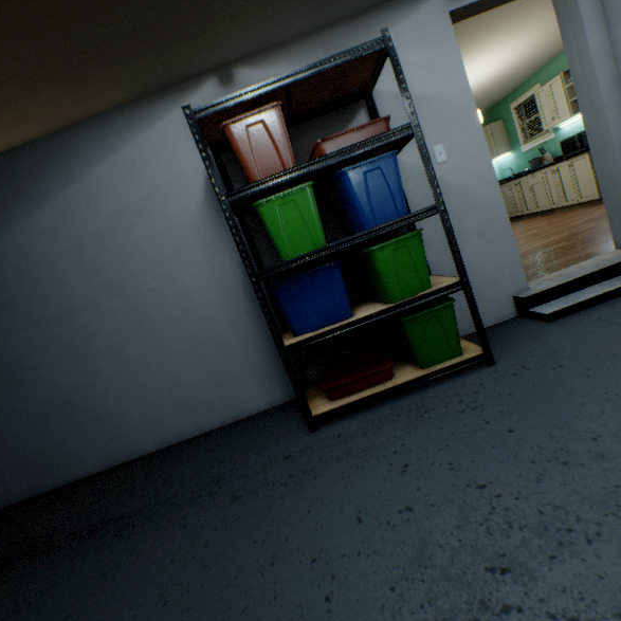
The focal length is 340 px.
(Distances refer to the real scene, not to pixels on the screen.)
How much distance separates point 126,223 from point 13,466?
2.14m

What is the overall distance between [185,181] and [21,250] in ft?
4.32

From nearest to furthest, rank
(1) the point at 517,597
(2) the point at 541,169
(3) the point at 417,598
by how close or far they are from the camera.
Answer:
(1) the point at 517,597 < (3) the point at 417,598 < (2) the point at 541,169

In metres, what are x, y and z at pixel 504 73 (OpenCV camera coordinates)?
(3.15, -3.86, 5.43)

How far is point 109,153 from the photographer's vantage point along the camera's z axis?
240 centimetres

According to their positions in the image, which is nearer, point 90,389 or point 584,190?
point 90,389

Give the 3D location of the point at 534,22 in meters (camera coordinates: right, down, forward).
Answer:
(2.69, -3.46, 4.00)

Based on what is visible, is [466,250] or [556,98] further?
[556,98]

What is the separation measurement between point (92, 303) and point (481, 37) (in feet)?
16.3

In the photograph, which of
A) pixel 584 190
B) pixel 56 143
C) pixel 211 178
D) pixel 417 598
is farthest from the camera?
pixel 584 190

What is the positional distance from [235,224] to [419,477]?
154 cm

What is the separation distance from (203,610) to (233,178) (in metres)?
2.38

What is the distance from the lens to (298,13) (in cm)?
211

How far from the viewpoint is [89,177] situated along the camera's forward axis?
242cm

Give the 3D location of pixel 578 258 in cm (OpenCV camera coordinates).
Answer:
(234, -46, 297)

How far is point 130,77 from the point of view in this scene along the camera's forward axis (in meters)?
2.12

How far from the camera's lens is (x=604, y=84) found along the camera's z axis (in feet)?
8.07

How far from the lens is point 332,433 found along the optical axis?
78.7 inches

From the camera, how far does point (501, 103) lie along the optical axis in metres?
7.10

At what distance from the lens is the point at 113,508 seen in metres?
2.09

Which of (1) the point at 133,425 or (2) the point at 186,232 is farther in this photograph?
(1) the point at 133,425

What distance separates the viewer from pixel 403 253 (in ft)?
6.58

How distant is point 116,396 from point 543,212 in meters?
7.57
